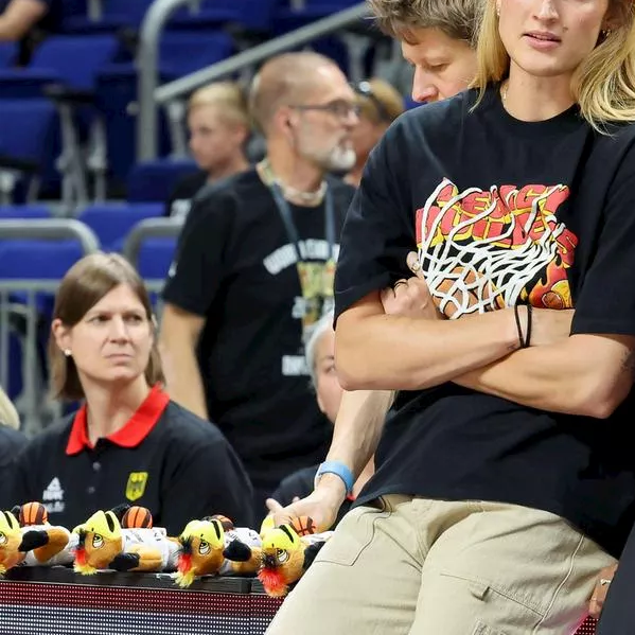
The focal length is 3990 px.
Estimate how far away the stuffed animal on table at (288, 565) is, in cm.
583.2
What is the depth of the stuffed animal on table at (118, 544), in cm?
603.9
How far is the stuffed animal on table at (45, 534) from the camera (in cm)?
619.9
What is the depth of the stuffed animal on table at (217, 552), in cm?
592.6
